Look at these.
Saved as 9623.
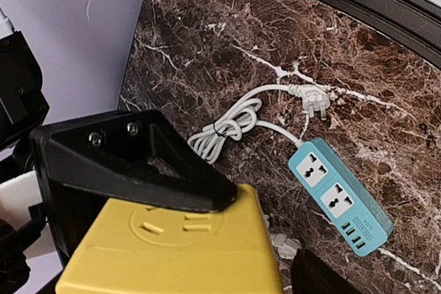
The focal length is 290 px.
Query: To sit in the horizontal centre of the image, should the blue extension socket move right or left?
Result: Left
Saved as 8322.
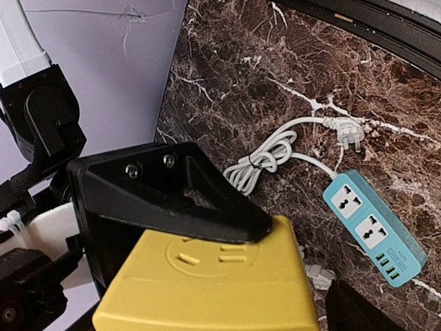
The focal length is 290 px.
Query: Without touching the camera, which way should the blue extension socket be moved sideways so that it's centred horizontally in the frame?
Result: Left
